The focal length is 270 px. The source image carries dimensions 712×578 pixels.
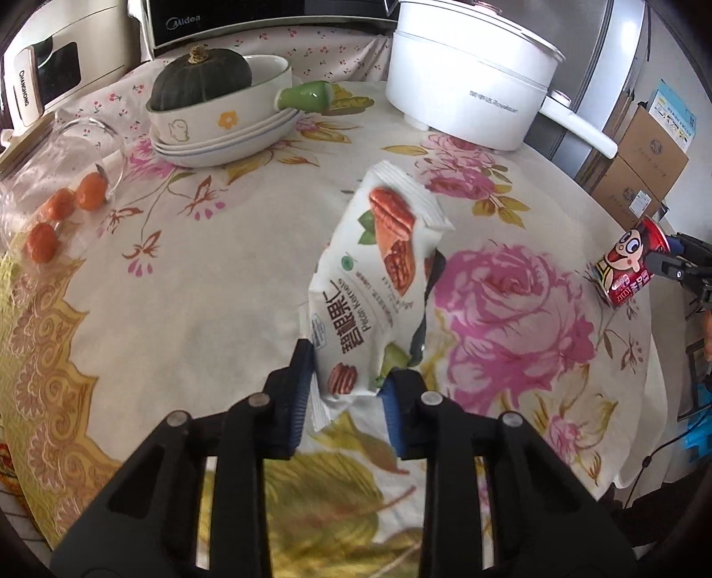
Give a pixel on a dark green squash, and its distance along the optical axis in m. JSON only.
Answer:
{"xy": [200, 77], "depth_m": 0.156}

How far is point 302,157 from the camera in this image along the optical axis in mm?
235

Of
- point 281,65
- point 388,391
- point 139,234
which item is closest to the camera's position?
point 388,391

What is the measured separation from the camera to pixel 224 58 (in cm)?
16.5

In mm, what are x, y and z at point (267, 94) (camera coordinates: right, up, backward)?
(-64, 154, -183)

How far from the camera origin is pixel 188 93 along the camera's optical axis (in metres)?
0.16

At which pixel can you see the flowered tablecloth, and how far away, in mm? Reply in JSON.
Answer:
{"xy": [200, 284], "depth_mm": 159}

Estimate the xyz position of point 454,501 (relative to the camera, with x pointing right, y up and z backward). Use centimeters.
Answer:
(2.4, -4.7, -4.1)

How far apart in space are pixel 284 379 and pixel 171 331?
0.316ft

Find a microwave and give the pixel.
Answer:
(266, 17)

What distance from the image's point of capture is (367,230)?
0.11m

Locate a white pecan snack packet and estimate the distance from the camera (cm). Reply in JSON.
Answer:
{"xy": [378, 284], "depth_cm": 10.5}

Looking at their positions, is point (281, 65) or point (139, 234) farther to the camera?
point (281, 65)

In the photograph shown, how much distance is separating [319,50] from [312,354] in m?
0.43

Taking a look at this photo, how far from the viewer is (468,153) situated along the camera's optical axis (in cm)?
28.0

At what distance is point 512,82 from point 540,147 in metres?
0.32

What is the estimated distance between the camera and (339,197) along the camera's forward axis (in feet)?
0.68

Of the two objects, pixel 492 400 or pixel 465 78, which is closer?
pixel 492 400

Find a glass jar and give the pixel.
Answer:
[58,169]

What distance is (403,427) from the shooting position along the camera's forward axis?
0.07m

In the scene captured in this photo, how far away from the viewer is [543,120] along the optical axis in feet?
1.22

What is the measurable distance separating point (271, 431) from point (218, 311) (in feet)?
0.33
